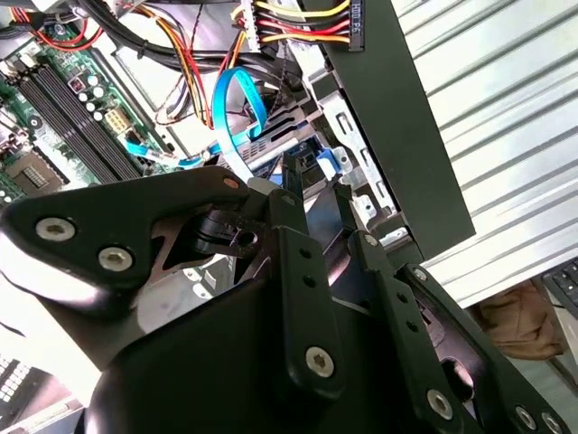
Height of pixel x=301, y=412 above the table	317 mm.
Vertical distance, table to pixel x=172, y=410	320 mm.
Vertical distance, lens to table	357 mm.
